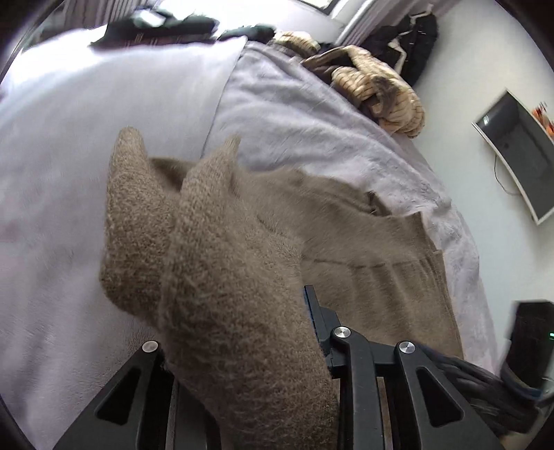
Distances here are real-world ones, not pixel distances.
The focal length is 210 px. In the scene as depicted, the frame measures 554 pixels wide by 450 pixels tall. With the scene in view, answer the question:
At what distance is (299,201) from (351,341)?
151 mm

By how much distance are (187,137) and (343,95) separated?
0.49 meters

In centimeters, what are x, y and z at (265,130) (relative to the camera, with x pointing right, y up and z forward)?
(-1.6, 13.5, 25.0)

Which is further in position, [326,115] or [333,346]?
[326,115]

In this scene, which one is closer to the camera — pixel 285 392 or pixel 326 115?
pixel 285 392

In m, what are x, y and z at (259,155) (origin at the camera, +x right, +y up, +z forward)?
(-0.021, 0.090, 0.228)

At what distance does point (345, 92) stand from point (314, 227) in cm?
50.6

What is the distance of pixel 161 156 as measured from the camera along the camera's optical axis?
17.5 centimetres

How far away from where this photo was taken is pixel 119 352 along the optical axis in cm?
7.9

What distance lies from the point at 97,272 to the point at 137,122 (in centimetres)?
16.8

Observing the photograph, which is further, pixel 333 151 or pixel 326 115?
pixel 326 115

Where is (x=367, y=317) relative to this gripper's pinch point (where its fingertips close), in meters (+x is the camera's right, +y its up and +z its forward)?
(0.086, -0.044, 0.049)

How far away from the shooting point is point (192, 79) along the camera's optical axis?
0.26m

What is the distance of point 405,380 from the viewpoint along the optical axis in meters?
0.05

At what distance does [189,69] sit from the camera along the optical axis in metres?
0.27

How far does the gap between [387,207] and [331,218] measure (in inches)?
4.81

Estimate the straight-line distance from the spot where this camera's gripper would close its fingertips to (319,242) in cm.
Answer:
7.9

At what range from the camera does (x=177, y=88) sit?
22.8 centimetres

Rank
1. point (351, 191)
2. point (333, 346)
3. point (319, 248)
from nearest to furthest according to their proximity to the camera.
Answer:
point (333, 346) < point (319, 248) < point (351, 191)

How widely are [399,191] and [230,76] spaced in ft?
1.27

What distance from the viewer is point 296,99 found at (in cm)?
34.8

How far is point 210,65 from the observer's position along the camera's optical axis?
0.989ft

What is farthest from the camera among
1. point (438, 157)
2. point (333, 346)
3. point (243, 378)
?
point (438, 157)

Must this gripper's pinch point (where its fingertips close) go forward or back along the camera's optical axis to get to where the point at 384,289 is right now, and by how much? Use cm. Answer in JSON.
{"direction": "forward", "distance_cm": 7.5}

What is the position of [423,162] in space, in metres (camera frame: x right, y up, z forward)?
(0.461, 0.231, 0.533)

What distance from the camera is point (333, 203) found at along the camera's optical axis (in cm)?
22.4

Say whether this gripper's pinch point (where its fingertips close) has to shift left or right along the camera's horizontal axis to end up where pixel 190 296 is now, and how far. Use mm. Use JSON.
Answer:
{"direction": "left", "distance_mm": 24}
